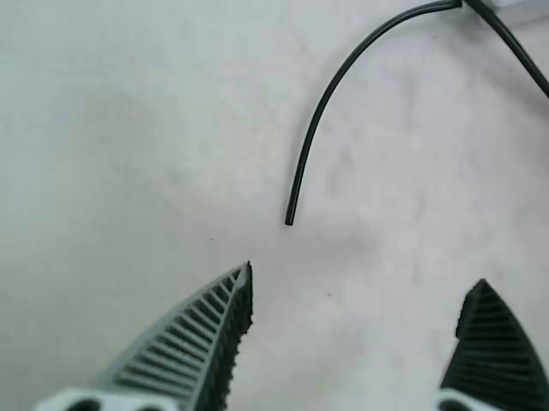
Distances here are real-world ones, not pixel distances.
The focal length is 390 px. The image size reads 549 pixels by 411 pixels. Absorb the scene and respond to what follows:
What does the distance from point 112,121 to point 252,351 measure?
0.418 ft

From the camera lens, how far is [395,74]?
17.2 centimetres

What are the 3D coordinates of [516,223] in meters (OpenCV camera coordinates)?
(0.096, 0.007, 0.155)

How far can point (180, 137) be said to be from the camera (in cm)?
18.3

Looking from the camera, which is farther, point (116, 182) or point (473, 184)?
point (116, 182)

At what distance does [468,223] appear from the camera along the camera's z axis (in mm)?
158

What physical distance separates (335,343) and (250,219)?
0.063 meters

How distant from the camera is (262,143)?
0.580 ft

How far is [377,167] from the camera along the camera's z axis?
0.548ft

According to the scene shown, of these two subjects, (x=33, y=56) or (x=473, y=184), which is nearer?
(x=473, y=184)

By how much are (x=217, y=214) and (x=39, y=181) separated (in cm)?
9.3

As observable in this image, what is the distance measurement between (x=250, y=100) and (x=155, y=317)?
4.22 inches

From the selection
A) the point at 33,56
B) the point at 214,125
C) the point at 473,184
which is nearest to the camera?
the point at 473,184

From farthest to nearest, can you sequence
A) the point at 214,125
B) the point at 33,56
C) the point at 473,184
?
the point at 33,56
the point at 214,125
the point at 473,184

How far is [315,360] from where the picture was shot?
0.158m

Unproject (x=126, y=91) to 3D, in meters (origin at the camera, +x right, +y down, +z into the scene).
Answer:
(-0.073, -0.056, 0.192)

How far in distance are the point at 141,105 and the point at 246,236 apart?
0.084 m

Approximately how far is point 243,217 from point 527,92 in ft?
0.432

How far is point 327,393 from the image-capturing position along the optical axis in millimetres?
155

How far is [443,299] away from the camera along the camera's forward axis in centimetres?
15.4

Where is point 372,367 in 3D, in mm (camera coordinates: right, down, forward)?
(39, 65, 154)

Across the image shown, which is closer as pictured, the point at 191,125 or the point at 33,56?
the point at 191,125

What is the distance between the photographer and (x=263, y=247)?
169 mm
